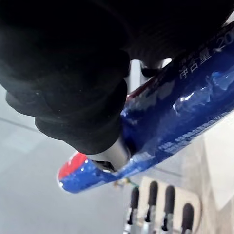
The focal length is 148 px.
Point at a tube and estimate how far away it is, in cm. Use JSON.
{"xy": [187, 108], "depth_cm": 7.8}
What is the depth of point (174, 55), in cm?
8.4
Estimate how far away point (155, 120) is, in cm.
9.0
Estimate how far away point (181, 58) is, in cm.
8.0
